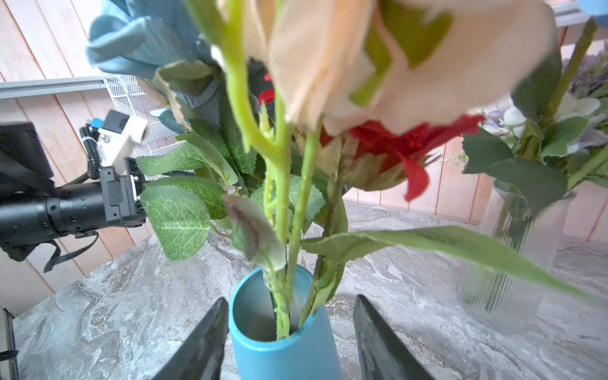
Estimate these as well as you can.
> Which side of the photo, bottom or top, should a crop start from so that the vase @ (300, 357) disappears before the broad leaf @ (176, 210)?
bottom
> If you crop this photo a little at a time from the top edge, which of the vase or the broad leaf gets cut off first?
the broad leaf
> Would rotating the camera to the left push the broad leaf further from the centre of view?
no
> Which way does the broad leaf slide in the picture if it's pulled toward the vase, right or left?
right
